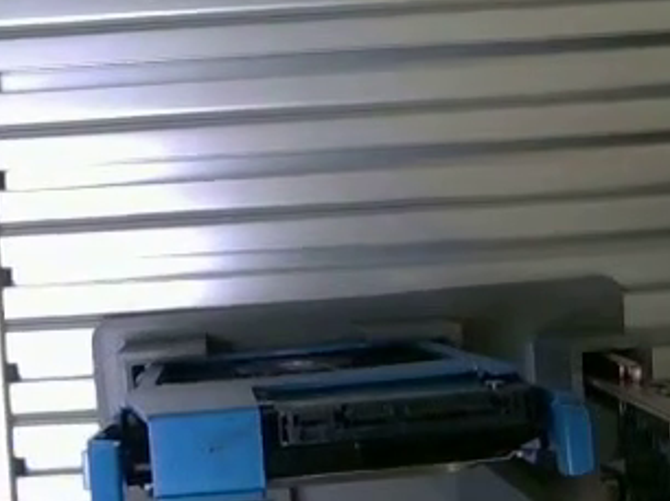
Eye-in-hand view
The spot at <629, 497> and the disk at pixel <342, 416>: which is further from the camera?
The spot at <629, 497>.
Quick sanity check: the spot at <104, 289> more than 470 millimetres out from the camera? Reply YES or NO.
NO.
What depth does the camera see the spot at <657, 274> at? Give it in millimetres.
Around 381 millimetres.
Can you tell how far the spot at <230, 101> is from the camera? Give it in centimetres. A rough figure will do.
Around 36 centimetres.
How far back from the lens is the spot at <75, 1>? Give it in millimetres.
Around 348 millimetres.
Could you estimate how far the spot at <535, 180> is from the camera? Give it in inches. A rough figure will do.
Around 15 inches.
